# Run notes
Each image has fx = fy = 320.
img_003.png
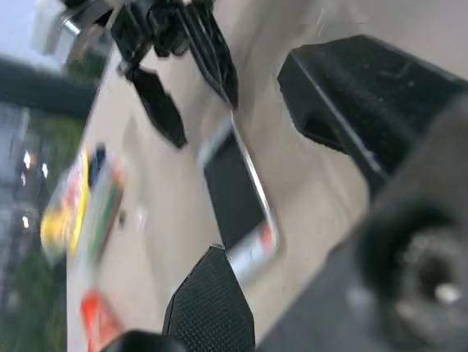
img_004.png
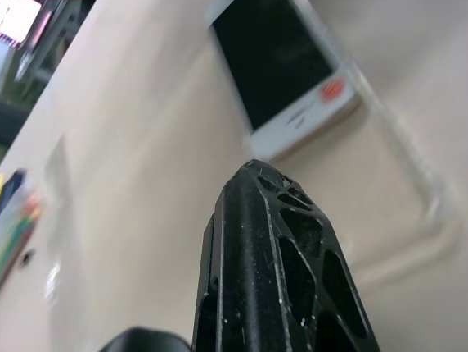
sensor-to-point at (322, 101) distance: 5.2 in
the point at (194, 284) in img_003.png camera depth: 3.4 in
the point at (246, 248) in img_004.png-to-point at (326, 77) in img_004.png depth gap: 2.9 in
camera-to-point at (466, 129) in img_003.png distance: 1.1 in
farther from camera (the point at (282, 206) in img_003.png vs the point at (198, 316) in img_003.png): the point at (282, 206) in img_003.png
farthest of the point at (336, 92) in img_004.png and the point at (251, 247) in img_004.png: the point at (336, 92) in img_004.png
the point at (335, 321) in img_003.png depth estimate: 1.3 in
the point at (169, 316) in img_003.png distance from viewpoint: 3.2 in
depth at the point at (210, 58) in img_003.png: 7.8 in
